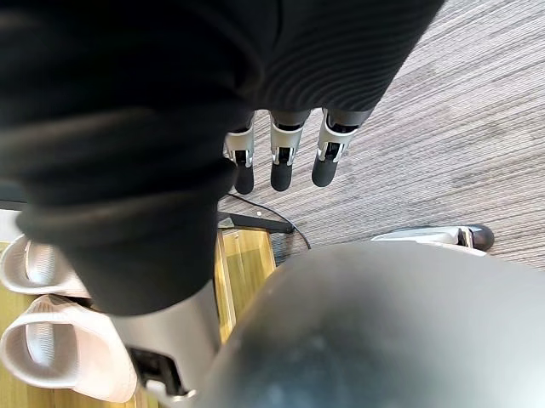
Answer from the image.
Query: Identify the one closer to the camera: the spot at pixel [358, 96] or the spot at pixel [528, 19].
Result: the spot at pixel [358, 96]
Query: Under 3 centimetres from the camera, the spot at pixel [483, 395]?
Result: no
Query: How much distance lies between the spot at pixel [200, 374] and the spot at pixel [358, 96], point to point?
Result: 9.4 centimetres
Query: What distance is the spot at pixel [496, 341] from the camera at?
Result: 7.4 centimetres
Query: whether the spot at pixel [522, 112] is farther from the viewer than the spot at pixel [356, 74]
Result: yes
